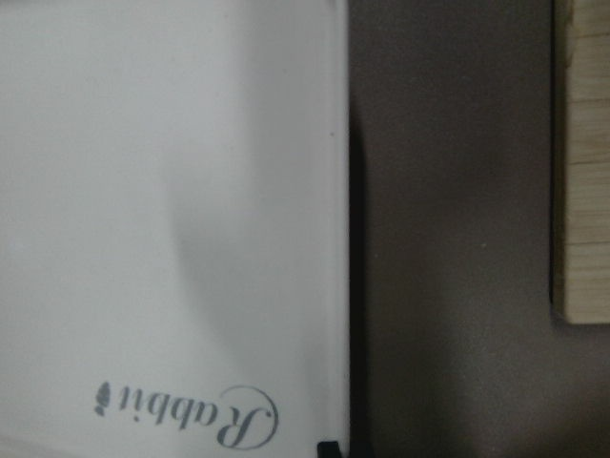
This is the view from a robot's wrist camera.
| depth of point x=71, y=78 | 208mm |
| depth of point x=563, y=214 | 173mm |
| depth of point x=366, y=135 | 193mm |
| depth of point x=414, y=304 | 204mm |
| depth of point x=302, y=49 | 184mm |
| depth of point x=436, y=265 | 199mm |
